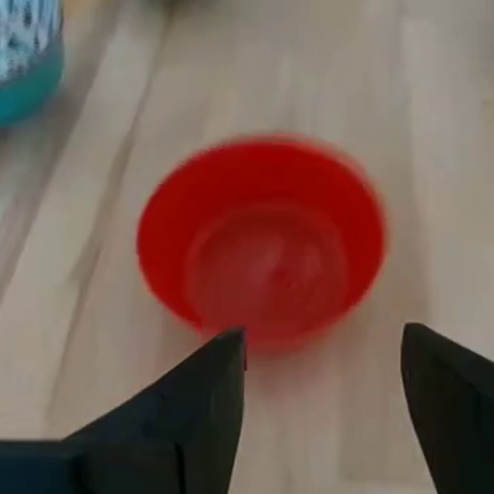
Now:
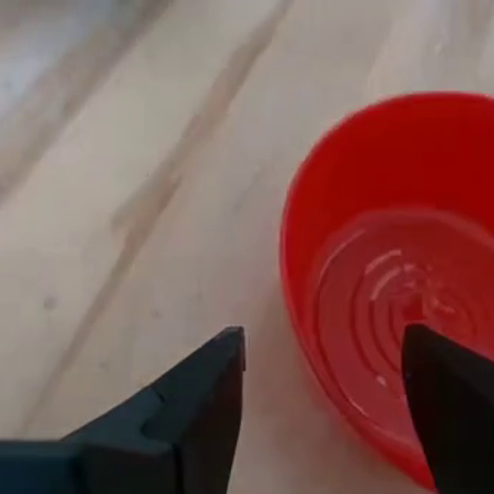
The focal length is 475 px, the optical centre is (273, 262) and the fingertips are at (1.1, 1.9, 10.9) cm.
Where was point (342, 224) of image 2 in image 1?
[196, 234]
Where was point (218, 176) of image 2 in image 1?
[123, 232]
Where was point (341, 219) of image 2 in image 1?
[195, 234]
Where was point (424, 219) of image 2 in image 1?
[253, 210]
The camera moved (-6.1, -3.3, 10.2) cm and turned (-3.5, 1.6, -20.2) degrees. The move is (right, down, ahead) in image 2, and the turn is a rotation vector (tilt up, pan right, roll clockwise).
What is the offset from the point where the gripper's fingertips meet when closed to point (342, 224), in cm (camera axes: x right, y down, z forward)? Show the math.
In image 1: (196, 234)
Lens distortion: small
With the camera's turn undone = (196, 234) rotated by (3.5, -1.6, 20.2) degrees = (202, 178)
Parallax in x = 202 - 342 = -140 px
Pixels from centre = 202 - 273 = -71 px
Depth = (focal length * move right - pixels from centre * move ahead) / parallax = (475 * (-6.1) - (-71) * 10.2) / (-140) = (-2897.5 - (-724.2)) / (-140) = -2173.3 / (-140) = 15.5 cm
Right of the camera = (x - centre x) * depth / focal length = (342 - 273) * 15.5 / 475 = 2.3 cm
Down from the camera = (y - centre y) * depth / focal length = (224 - 262) * 15.5 / 475 = -1.2 cm
From the fingertips = (right, down, depth) - fingertips = (2.3, -1.2, 15.5) - (1.1, 1.9, 10.9) = (1.2, -3.1, 4.6) cm
If I closed now, would that point be between the fingertips? no
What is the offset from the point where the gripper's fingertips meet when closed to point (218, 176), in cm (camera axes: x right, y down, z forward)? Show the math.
In image 1: (123, 232)
Lens distortion: small
With the camera's turn undone = (123, 232) rotated by (3.5, -1.6, 20.2) degrees = (132, 150)
Parallax in x = 132 - 218 = -86 px
Pixels from centre = 132 - 273 = -141 px
Depth = (focal length * move right - pixels from centre * move ahead) / parallax = (475 * (-6.1) - (-141) * 10.2) / (-86) = (-2897.5 - (-1438.2)) / (-86) = -1459.3 / (-86) = 17.0 cm
Right of the camera = (x - centre x) * depth / focal length = (218 - 273) * 17.0 / 475 = -2.0 cm
Down from the camera = (y - centre y) * depth / focal length = (176 - 262) * 17.0 / 475 = -3.1 cm
From the fingertips = (right, down, depth) - fingertips = (-2.0, -3.1, 17.0) - (1.1, 1.9, 10.9) = (-3.1, -5.0, 6.1) cm
If I closed now, would that point be between the fingertips? no
